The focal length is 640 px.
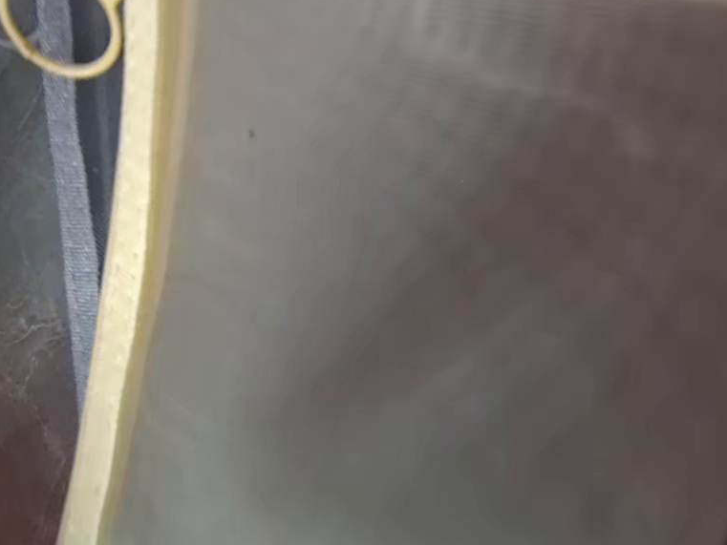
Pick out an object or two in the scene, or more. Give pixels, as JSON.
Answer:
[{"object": "mesh", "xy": [425, 346]}]

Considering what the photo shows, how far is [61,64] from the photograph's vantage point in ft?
0.51

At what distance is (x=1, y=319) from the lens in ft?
0.60

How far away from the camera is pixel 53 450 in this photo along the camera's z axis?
0.17m

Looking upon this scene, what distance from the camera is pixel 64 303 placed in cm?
16.5

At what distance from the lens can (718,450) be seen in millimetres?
85

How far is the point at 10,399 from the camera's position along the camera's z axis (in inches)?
7.22
